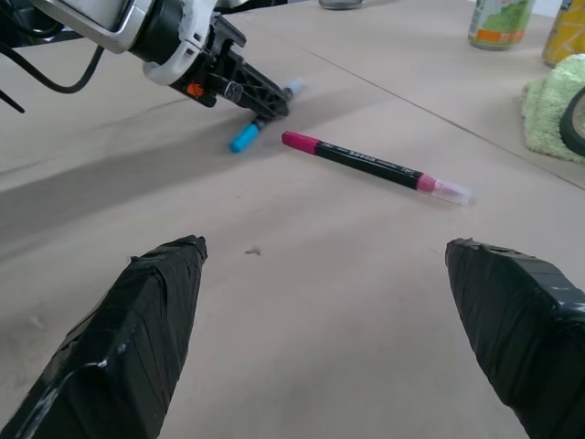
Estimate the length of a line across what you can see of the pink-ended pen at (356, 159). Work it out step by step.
True size ~ 14.0 cm
Endpoints: (282, 134), (469, 198)
Size in the image = sqrt((469 - 282)**2 + (198 - 134)**2) = 198 px
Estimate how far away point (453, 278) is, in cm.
9.6
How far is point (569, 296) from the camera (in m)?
0.062
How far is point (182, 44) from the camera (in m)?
0.233
